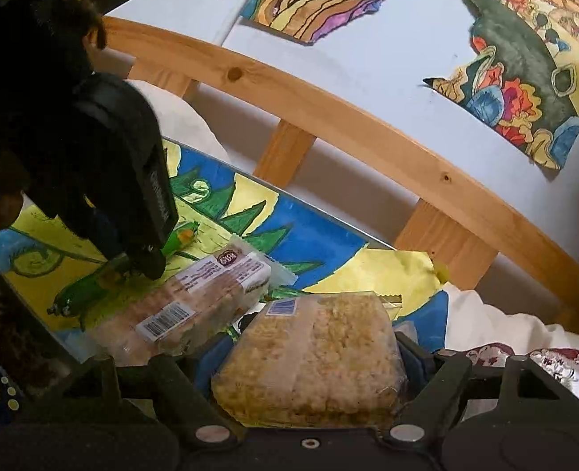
For this image, determine the depth of the biscuit packet near (200,303). Answer in millimeters.
176 millimetres.
Can you estimate how far the biscuit packet near (200,303) is from the green stick near (81,292)? Answer in millimeters.
76 millimetres.
Find which of the spot at pixel (380,188) and the green stick near (81,292) lies farther from the camera.
The spot at pixel (380,188).
